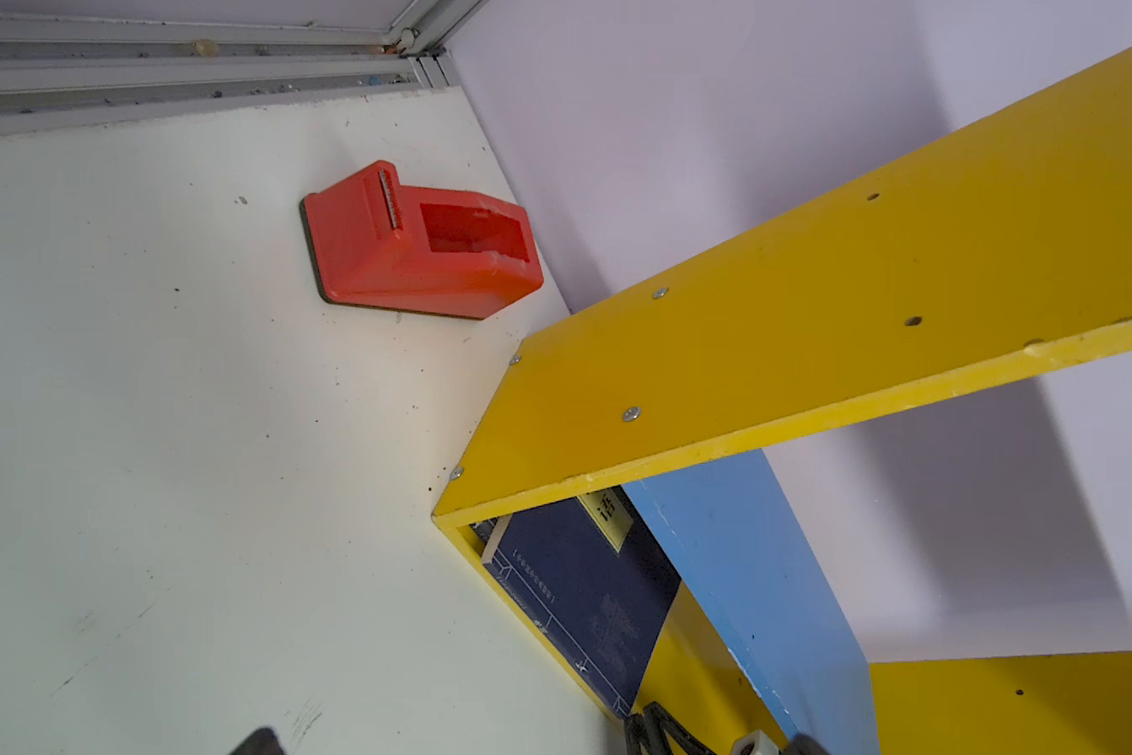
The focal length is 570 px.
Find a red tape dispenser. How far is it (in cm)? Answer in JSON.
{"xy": [406, 247], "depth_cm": 32.2}
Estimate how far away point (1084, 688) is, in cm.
52.5
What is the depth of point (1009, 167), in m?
0.27
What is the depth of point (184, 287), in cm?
28.4
